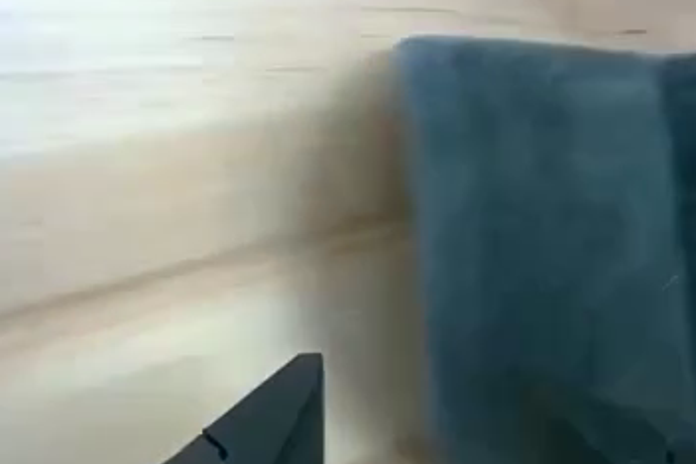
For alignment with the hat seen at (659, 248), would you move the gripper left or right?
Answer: right
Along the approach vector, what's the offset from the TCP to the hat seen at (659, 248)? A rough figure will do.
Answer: 8 centimeters
